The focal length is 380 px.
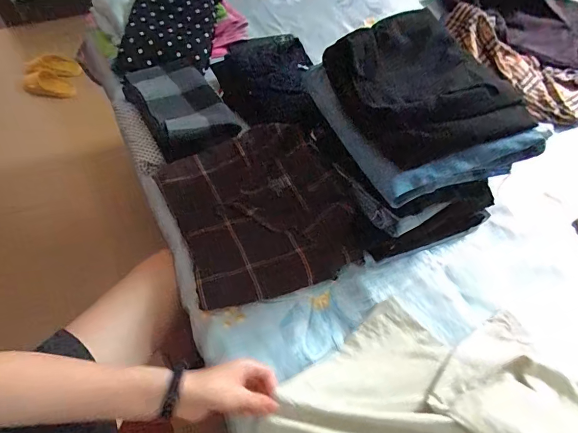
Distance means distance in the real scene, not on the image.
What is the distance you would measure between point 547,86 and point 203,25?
2.499 feet

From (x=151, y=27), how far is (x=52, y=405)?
28.89 inches

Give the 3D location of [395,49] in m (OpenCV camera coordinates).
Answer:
(0.142, -0.225, 0.527)

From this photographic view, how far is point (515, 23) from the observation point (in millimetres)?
1027

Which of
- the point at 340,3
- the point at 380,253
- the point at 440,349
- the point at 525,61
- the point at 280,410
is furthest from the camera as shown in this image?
the point at 340,3

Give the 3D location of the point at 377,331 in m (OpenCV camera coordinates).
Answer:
(0.121, 0.160, 0.539)

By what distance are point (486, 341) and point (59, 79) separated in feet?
5.288

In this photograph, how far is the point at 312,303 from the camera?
0.559 meters

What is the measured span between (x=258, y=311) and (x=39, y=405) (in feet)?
0.913

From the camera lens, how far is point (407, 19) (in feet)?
1.946

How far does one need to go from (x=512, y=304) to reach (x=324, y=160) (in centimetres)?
35.2

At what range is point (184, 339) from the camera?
0.559 meters

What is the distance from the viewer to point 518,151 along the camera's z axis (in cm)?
52.5

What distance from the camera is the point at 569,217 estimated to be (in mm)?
706

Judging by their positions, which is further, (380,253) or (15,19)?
(15,19)

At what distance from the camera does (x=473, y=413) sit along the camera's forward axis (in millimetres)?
447

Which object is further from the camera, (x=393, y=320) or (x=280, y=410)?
(x=393, y=320)

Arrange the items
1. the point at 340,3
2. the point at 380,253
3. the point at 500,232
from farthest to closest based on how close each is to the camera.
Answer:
the point at 340,3, the point at 500,232, the point at 380,253

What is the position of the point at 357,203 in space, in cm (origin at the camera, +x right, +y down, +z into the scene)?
(10.4, -2.1, 60.0)

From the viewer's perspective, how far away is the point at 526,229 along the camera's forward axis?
68.8 cm

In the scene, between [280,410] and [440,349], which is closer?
[280,410]

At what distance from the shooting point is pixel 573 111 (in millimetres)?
840

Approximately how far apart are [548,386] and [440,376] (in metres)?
0.137
